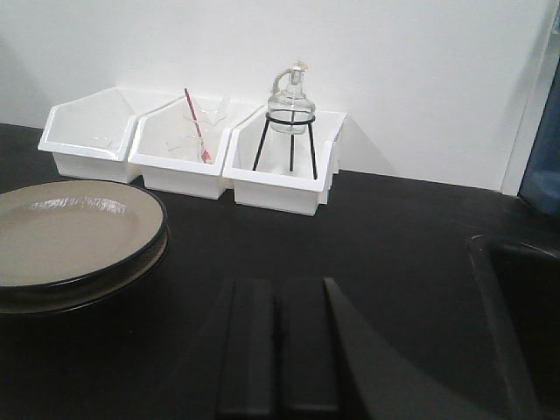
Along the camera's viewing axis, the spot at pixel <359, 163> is 84.1 centimetres out.
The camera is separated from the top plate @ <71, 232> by 49.7 centimetres.
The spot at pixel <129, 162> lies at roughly 68.2 centimetres from the camera.
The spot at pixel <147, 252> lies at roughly 44.6 centimetres from the camera.
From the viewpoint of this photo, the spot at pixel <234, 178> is 65.0 centimetres away.
